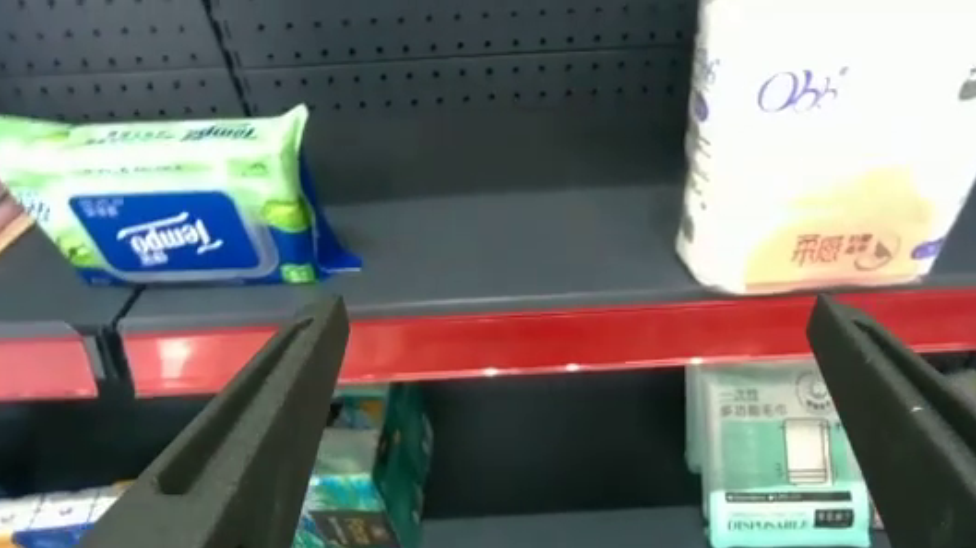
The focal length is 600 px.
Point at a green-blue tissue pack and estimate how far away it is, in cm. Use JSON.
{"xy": [159, 192], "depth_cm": 33.4}
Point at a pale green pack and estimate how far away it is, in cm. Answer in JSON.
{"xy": [786, 478], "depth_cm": 64.4}
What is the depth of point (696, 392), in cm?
67.9
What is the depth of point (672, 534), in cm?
66.2
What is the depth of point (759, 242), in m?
0.332
